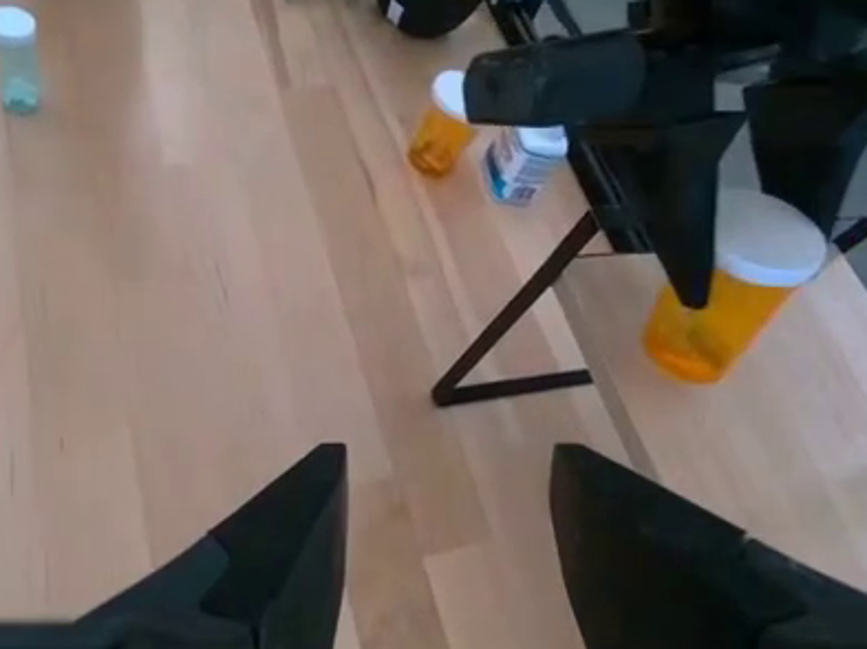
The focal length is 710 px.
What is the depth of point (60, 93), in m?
0.48
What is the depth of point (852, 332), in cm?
36.7
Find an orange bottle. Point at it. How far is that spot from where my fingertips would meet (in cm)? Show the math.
Where the fingertips would meet: pixel (442, 484), depth ≈ 10.9 cm
Orange bottle: pixel (773, 248), depth ≈ 24.1 cm
Ahead = object depth - fingertip depth = 24.1 - 10.9 = 13.2 cm
Right of the fingertips ≈ 12.6 cm
Down from the fingertips ≈ -5.7 cm
Straight-line distance = √(ahead² + right² + down²) = √(13.2² + 12.6² + (-5.7)²) = 19.1 cm
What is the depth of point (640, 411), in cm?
29.6
